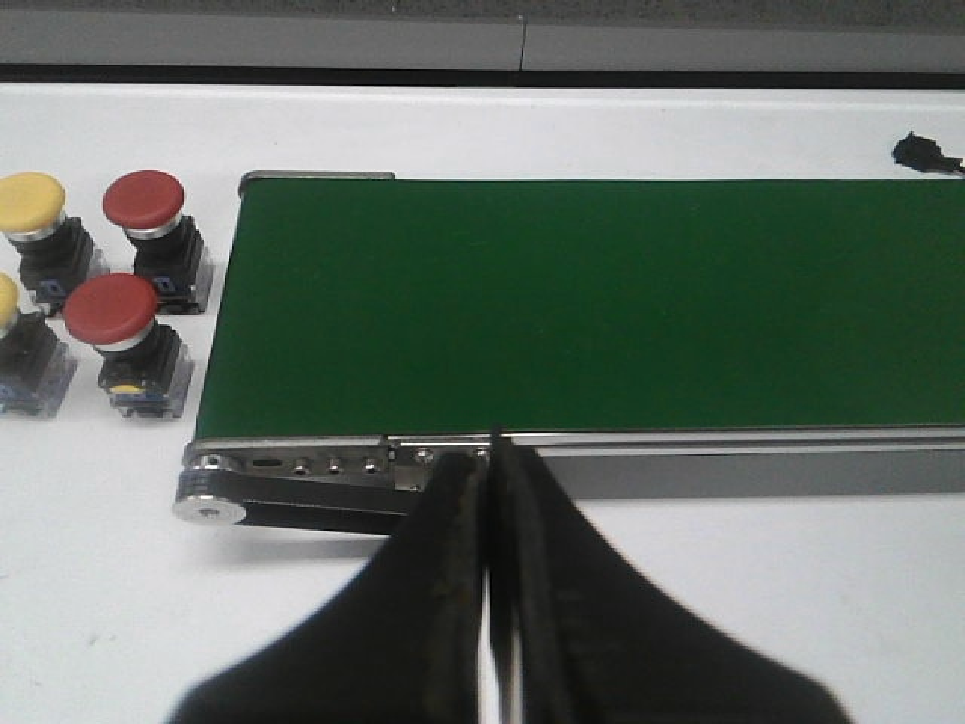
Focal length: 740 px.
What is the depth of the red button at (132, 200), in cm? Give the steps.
True span: about 3.8 cm
Endpoints: (103, 200), (183, 200)
Span in the image = 183 - 103 = 80 px
Distance from the camera = focal length * true span / span in the image = 740 * 3.8 / 80 = 35.1 cm
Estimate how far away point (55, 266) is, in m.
0.39
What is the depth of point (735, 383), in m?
0.33
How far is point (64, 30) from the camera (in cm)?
49.9
